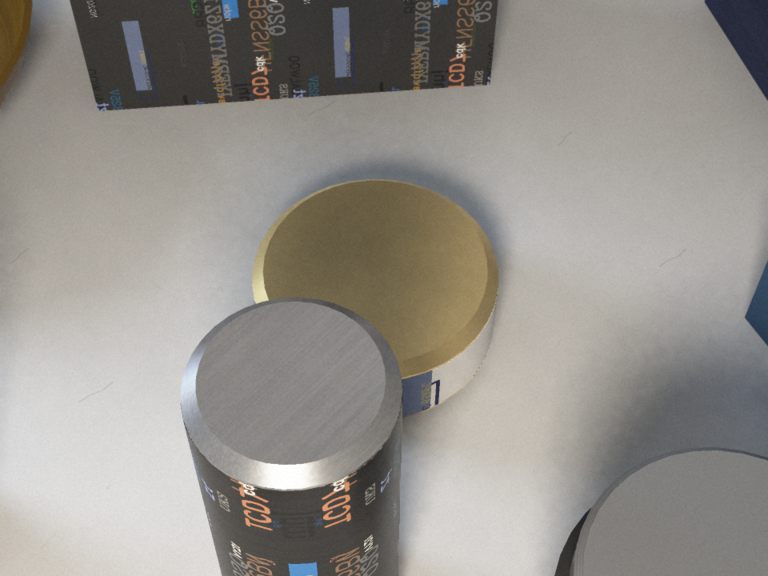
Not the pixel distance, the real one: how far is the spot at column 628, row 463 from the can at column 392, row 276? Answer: 102 millimeters
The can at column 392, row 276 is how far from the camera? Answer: 453 millimeters
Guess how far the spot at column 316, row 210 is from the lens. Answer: 469 millimeters
